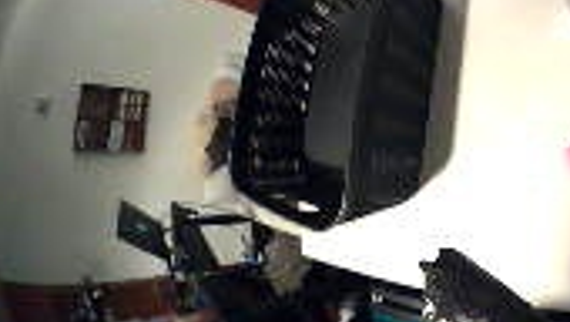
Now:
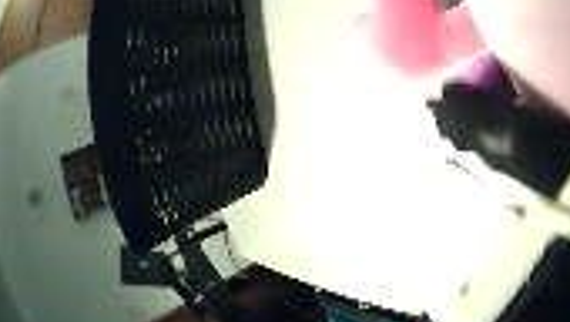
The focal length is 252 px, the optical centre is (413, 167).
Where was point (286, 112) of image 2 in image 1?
[457, 166]
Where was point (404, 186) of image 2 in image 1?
[537, 224]
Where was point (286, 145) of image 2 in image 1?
[445, 187]
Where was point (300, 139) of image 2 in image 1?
[465, 183]
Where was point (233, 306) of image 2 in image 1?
[232, 301]
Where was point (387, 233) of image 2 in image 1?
[514, 249]
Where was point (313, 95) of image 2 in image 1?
[490, 162]
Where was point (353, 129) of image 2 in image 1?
[515, 189]
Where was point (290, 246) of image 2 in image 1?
[401, 253]
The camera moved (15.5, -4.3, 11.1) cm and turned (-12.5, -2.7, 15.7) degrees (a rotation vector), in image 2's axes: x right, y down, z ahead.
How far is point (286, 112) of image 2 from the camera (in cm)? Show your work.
Same point in image 1: (457, 166)
Lens distortion: too large to triangulate
Depth ≈ 18.1 cm
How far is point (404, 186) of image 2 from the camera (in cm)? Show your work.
Same point in image 1: (537, 224)
Lens distortion: too large to triangulate
Depth ≈ 13.8 cm
